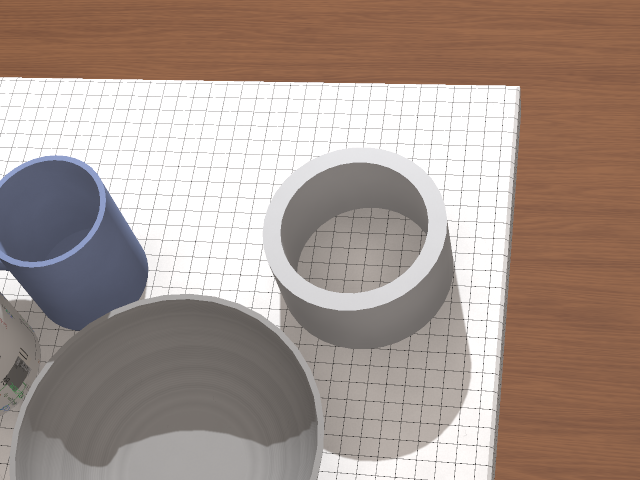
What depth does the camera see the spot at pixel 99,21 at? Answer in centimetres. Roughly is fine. 193 cm.
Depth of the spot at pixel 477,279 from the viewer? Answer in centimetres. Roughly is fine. 67 cm.
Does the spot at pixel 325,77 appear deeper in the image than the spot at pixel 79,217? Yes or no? Yes.
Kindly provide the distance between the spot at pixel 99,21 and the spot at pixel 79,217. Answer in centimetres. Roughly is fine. 128 cm.
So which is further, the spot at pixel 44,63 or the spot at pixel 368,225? The spot at pixel 44,63.
